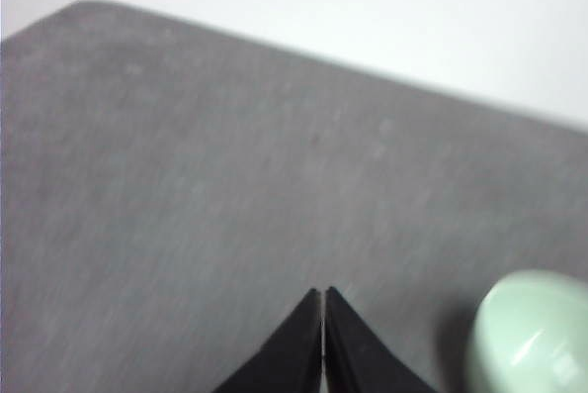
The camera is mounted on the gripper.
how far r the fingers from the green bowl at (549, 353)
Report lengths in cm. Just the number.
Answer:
25.3
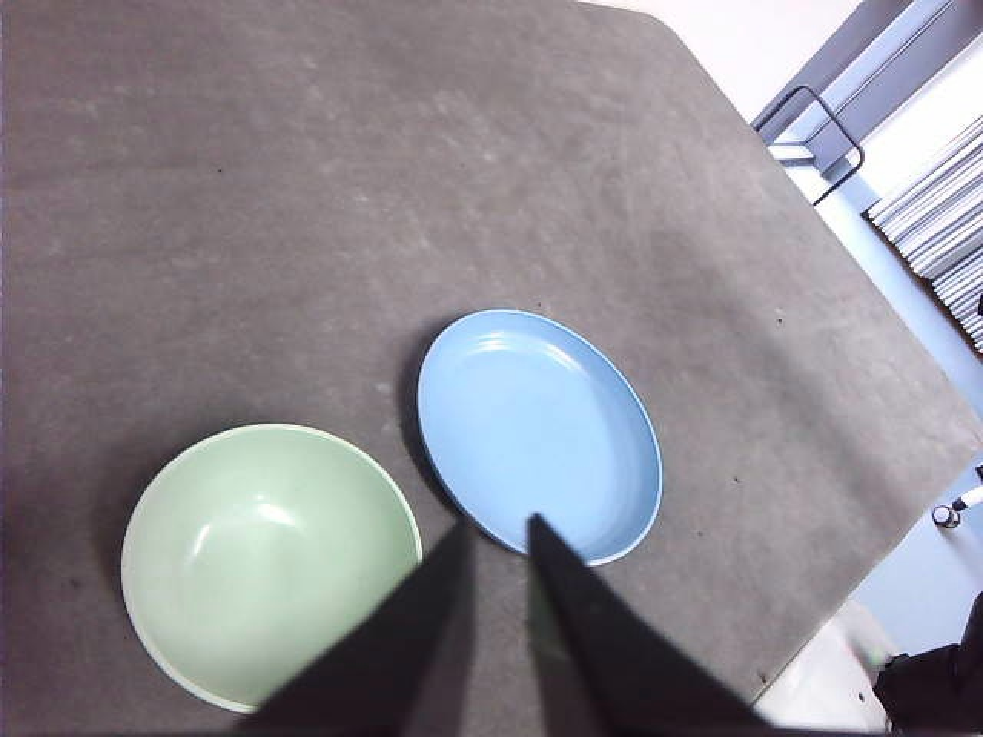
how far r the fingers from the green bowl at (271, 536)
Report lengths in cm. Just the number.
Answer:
29.9
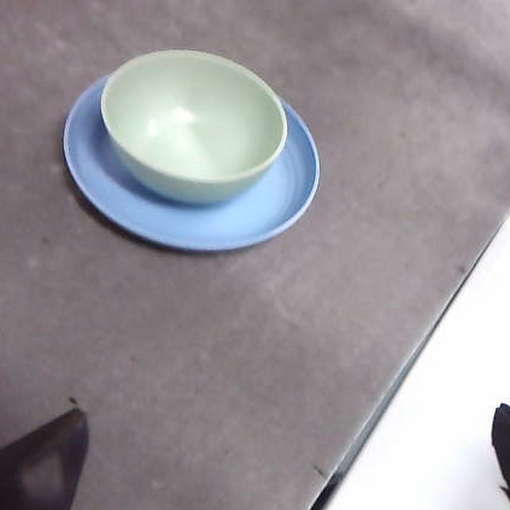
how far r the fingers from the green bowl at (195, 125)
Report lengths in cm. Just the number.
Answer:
39.4
